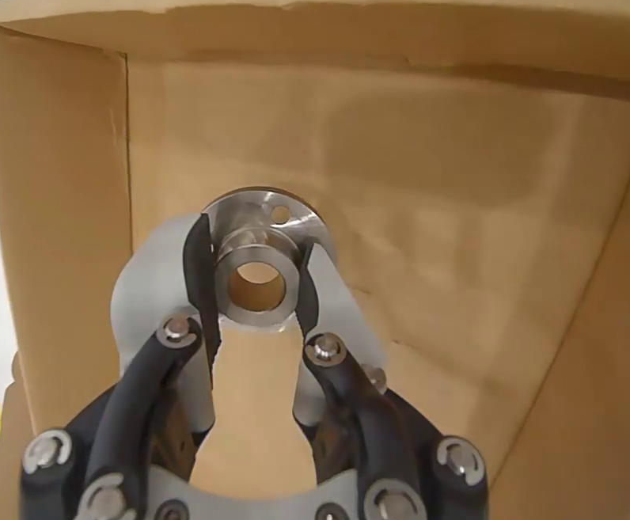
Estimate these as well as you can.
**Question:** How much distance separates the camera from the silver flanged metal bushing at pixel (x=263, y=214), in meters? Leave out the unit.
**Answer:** 0.132

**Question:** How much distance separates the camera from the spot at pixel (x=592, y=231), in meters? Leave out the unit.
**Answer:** 0.135

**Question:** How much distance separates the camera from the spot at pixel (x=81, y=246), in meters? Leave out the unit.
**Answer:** 0.178

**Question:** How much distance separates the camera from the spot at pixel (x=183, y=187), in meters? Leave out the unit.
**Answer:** 0.180

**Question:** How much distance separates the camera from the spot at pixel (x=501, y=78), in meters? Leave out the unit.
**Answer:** 0.129

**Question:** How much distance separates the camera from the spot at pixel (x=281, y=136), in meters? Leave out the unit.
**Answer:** 0.156

